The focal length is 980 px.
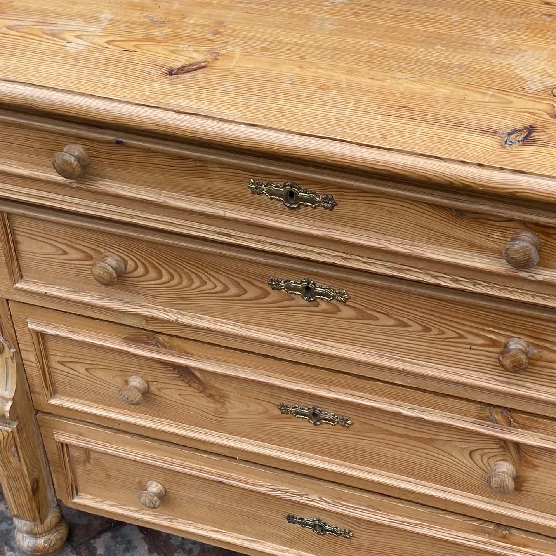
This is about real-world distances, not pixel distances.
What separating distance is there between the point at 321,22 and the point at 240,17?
13 centimetres

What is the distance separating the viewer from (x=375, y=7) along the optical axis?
1.60m

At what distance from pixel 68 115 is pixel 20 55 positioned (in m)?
0.14

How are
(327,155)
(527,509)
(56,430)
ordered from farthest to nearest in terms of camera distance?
(56,430)
(527,509)
(327,155)

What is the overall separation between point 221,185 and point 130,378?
56 centimetres

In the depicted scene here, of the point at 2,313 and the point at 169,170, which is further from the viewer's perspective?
the point at 2,313

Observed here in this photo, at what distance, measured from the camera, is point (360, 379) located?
66.6 inches

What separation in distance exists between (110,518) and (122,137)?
1.09m

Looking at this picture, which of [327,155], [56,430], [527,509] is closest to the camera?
[327,155]

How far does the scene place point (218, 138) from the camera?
4.46 feet

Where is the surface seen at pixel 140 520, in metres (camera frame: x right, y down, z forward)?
(-0.29, 0.52, 2.14)

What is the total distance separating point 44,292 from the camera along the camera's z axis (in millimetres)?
1822

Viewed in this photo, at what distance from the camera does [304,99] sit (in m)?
1.40

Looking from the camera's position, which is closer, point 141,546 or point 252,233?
point 252,233

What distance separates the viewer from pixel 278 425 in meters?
1.84

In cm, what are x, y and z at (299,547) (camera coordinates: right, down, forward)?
(5, 56, 204)

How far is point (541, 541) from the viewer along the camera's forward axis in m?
1.76

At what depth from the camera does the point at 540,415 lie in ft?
5.19

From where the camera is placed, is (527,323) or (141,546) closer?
(527,323)

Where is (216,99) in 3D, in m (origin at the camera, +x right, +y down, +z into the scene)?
(-0.09, -0.26, 1.40)

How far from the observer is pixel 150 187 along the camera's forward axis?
5.10ft

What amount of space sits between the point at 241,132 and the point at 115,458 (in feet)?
3.17

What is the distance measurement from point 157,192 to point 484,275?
0.53 metres
